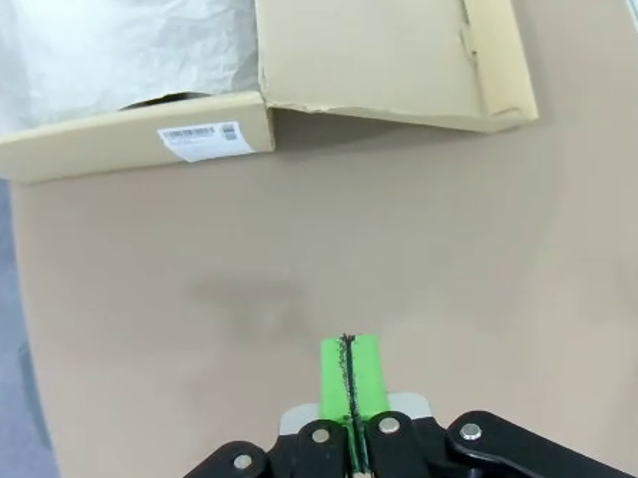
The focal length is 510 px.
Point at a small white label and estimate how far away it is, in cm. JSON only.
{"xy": [203, 139], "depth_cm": 32.7}
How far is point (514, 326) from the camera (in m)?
0.39
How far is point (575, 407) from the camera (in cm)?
38.8
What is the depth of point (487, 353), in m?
0.39
